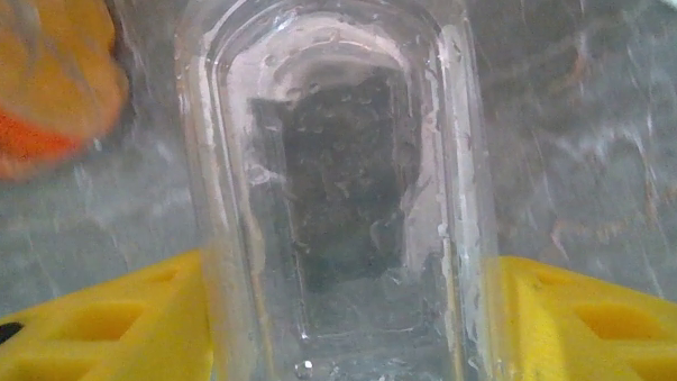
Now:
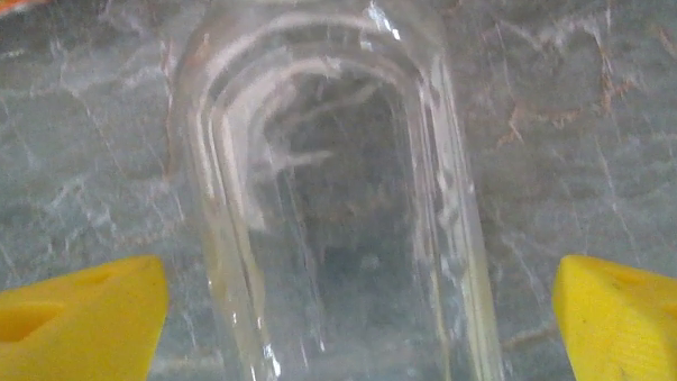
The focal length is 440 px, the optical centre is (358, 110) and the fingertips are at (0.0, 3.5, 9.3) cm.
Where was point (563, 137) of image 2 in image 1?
[608, 250]
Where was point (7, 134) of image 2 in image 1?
[31, 267]
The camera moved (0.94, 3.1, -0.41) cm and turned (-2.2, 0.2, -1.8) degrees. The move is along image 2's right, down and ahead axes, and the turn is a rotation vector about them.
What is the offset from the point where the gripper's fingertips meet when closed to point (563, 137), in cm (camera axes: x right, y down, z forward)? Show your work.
Match in image 1: (608, 250)
Lens distortion: small
Corrected for the turn = (608, 250) rotated by (2.2, -0.2, 1.8) degrees = (599, 239)
Shift in y = 239 - 137 = 102 px
Pixels from centre = 239 - 110 = 129 px
Depth = (focal length * move down - pixels from centre * move ahead) / shift = (440 * 3.1 - 129 * (-0.41)) / 102 = (1364 - (-52.89)) / 102 = 1416.89 / 102 = 13.9 cm
Right of the camera = (x - centre x) * depth / focal length = (563 - 358) * 13.9 / 440 = 6.5 cm
Down from the camera = (y - centre y) * depth / focal length = (137 - 110) * 13.9 / 440 = 0.9 cm
Offset = (right, down, depth) - fingertips = (6.5, 0.9, 13.9) - (0.0, 3.5, 9.3) = (6.5, -2.6, 4.6) cm
Between the fingers? no
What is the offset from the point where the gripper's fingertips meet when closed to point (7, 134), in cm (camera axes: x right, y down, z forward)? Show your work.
Match in image 1: (31, 267)
Lens distortion: small
Corrected for the turn = (31, 267) rotated by (2.2, -0.2, 1.8) degrees = (28, 238)
Shift in y = 238 - 134 = 104 px
Pixels from centre = 238 - 110 = 128 px
Depth = (focal length * move down - pixels from centre * move ahead) / shift = (440 * 3.1 - 128 * (-0.41)) / 104 = (1364 - (-52.48)) / 104 = 1416.48 / 104 = 13.6 cm
Right of the camera ~ -11.0 cm
Down from the camera ~ 0.7 cm
Offset = (right, down, depth) - fingertips = (-11.0, 0.7, 13.6) - (0.0, 3.5, 9.3) = (-11.0, -2.8, 4.3) cm
Between the fingers? no
